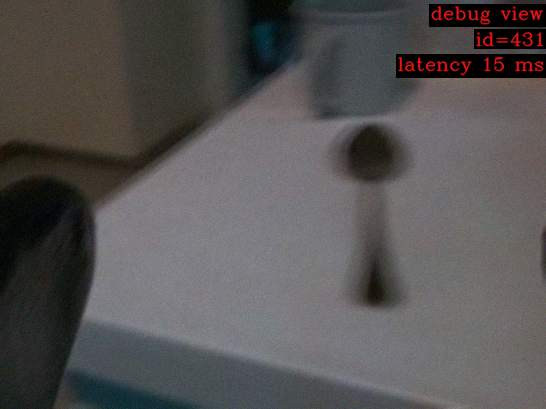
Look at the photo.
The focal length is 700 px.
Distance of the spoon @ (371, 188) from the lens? From the viewpoint of this photo, the spoon @ (371, 188) is 406 millimeters away.
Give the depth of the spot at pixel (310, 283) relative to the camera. In this image, the depth of the spot at pixel (310, 283) is roughly 321 millimeters.
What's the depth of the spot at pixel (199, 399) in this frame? The spot at pixel (199, 399) sits 302 millimeters from the camera.
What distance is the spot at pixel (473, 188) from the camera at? Looking through the camera, the spot at pixel (473, 188) is about 402 millimeters away.
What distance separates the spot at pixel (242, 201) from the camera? The camera is separated from the spot at pixel (242, 201) by 399 millimeters.
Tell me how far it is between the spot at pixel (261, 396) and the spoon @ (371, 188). Measured in 3D, the distance from the spot at pixel (261, 396) to the spoon @ (371, 188) is 161 millimeters.
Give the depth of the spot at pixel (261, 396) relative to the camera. Measured from the camera, the spot at pixel (261, 396) is 283 millimeters away.
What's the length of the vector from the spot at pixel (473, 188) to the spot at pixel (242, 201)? The estimated distance from the spot at pixel (242, 201) to the spot at pixel (473, 188) is 132 millimeters.
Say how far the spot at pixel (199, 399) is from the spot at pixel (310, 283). The estimated distance from the spot at pixel (310, 283) to the spot at pixel (199, 399) is 69 millimeters.
